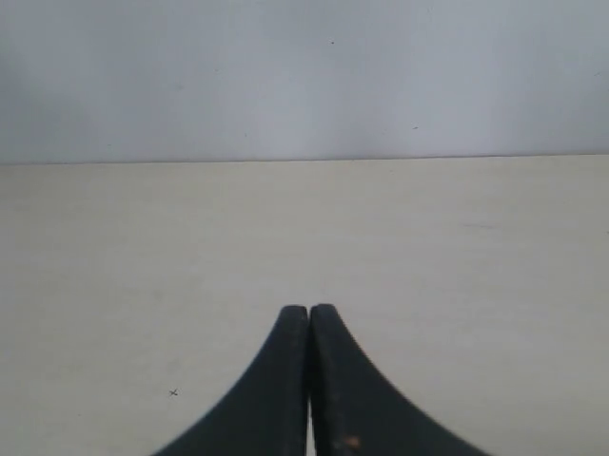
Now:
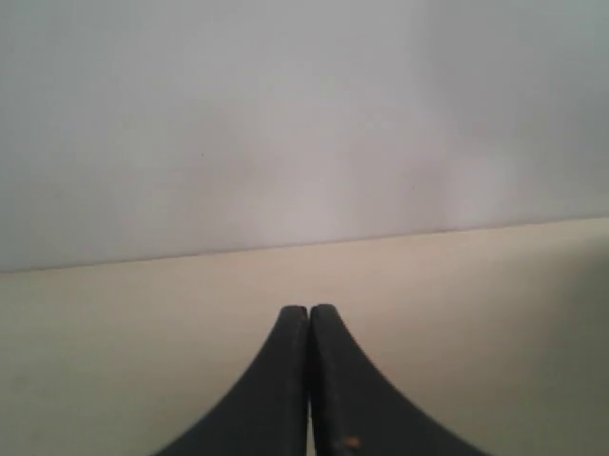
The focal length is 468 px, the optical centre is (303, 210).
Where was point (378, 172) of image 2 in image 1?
[562, 76]
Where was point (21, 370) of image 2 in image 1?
[155, 283]
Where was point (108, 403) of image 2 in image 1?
[239, 337]
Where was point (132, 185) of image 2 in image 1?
[254, 82]
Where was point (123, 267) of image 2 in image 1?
[245, 170]
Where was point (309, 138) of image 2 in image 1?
[474, 28]
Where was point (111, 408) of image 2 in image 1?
[243, 343]
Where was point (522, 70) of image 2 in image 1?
out of view
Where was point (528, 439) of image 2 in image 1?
out of view
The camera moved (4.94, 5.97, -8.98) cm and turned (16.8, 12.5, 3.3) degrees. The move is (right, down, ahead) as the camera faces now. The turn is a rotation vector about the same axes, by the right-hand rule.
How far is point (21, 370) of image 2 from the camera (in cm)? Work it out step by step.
Same point in image 1: (155, 283)
Lens distortion: small
Corrected for the turn = (155, 283) rotated by (-16.8, -12.5, -3.3) degrees = (18, 467)
Shift in y = 467 − 370 = 97 px
Pixels from centre = 467 − 210 = 257 px
Depth = (focal length × move down − pixels from centre × move ahead) ÷ shift = (468 × 5.97 − 257 × (-8.98)) ÷ 97 = (2793.96 − (-2307.86)) ÷ 97 = 5101.82 ÷ 97 = 52.6 cm
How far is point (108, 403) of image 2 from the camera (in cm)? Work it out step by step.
Same point in image 1: (239, 337)
Lens distortion: small
Corrected for the turn = (239, 337) rotated by (-16.8, -12.5, -3.3) degrees = (125, 524)
Shift in y = 524 − 403 = 121 px
Pixels from centre = 524 − 210 = 314 px
Depth = (focal length × move down − pixels from centre × move ahead) ÷ shift = (468 × 5.97 − 314 × (-8.98)) ÷ 121 = (2793.96 − (-2819.72)) ÷ 121 = 5613.68 ÷ 121 = 46.4 cm
